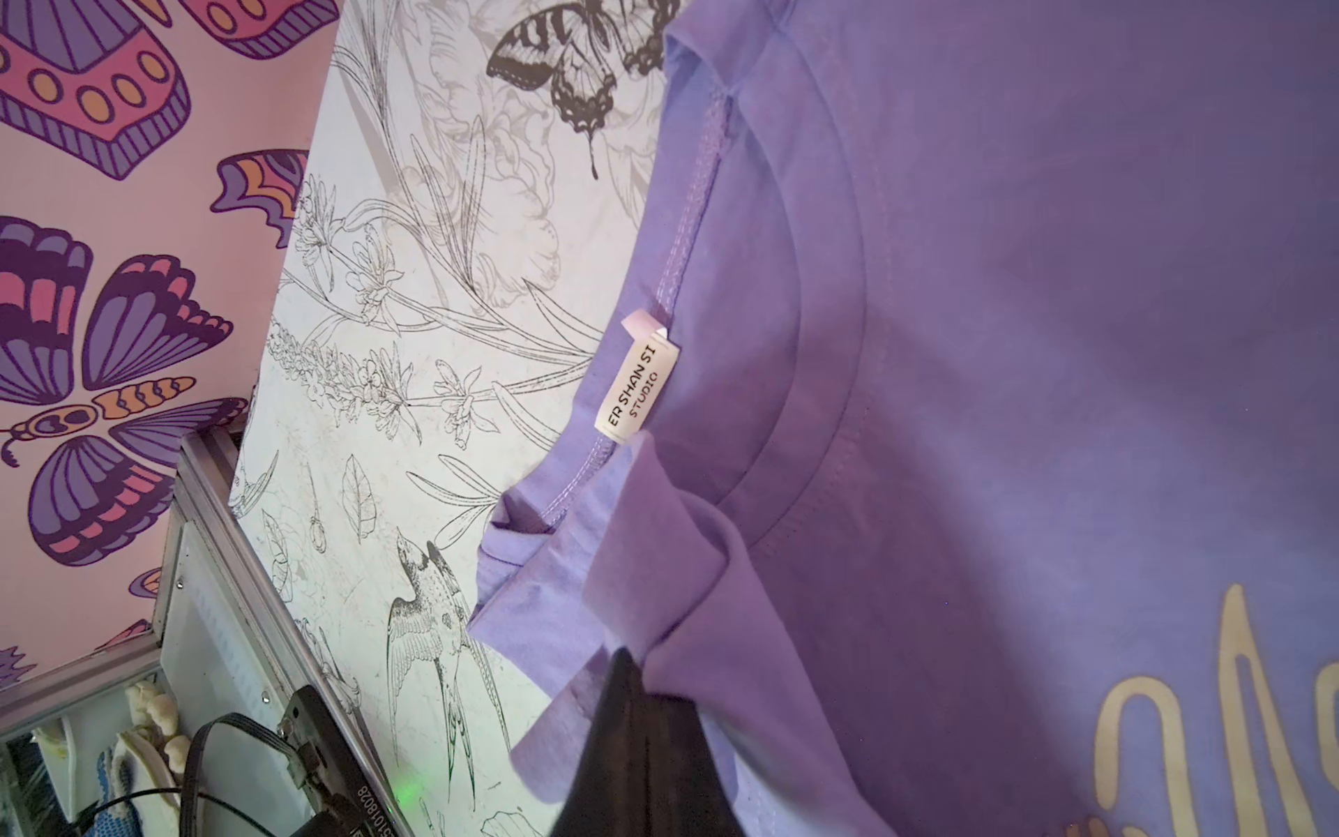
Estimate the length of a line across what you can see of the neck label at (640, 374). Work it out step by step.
Real size: about 4.3 cm
Opposite edges: (622, 442), (655, 319)
Size in the image = sqrt((655 - 622)^2 + (442 - 319)^2) = 127 px
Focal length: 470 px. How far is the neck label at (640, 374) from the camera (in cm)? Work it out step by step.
Depth = focal length * real size / size in the image = 470 * 4.3 / 127 = 15.9 cm
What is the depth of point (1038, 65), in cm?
10.6
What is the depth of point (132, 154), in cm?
25.4
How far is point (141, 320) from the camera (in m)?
0.31
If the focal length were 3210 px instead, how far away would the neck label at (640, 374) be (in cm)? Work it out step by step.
Depth = focal length * real size / size in the image = 3210 * 4.3 / 127 = 108.7 cm
